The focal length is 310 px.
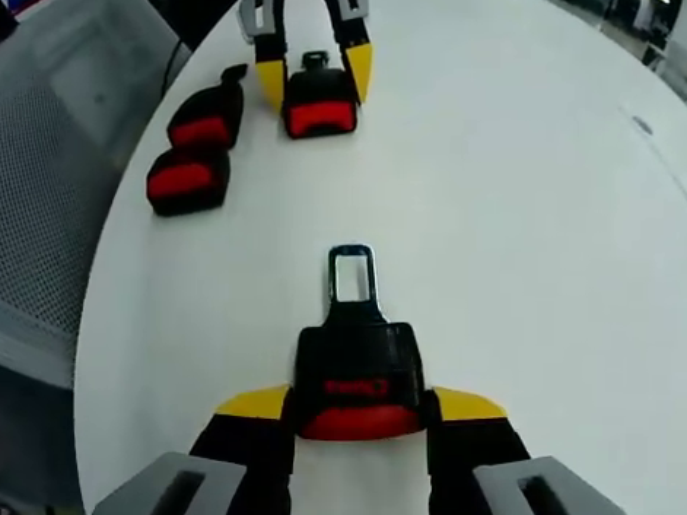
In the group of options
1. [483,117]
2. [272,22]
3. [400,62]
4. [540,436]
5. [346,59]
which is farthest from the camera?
[400,62]

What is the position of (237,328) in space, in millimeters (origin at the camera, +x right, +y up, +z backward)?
(-54, -37, -148)

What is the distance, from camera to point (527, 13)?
48.8cm

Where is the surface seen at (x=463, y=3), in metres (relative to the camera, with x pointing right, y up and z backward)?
(0.261, 0.549, -0.465)

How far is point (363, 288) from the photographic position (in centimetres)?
15.5

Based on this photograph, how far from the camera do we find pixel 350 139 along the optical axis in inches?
8.44

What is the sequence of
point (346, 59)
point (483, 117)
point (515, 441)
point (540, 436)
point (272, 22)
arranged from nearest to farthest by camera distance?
point (515, 441) < point (540, 436) < point (272, 22) < point (346, 59) < point (483, 117)

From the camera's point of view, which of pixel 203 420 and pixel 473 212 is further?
pixel 473 212

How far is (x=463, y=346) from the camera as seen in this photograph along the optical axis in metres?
0.140

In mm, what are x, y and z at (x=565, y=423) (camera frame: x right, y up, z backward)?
(114, -89, -113)

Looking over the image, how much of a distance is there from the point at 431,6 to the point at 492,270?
1.845 feet

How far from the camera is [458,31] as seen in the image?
1.146 ft

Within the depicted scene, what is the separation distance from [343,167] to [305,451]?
0.169 m

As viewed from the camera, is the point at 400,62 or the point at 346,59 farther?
the point at 400,62

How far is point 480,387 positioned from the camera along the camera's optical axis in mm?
129

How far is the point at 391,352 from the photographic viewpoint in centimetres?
11.6

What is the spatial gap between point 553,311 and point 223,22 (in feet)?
2.074

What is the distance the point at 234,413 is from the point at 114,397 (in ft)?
0.361

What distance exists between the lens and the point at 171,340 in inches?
5.67

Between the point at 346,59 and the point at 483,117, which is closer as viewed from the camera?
the point at 346,59

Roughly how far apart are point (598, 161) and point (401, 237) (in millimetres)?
222

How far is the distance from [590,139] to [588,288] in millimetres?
183

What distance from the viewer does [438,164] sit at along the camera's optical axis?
0.200 m
